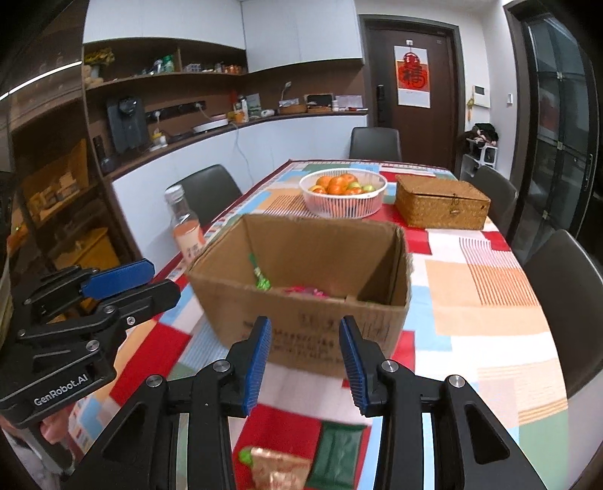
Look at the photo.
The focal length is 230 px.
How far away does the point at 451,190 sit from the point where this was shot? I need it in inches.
approx. 20.1 in
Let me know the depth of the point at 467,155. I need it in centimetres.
approx. 163.2 cm
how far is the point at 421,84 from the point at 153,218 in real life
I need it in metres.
approx. 2.510 m
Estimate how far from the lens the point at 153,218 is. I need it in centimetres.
approx. 94.5 cm
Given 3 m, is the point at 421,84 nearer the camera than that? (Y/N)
Y
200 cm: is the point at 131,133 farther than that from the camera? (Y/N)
N
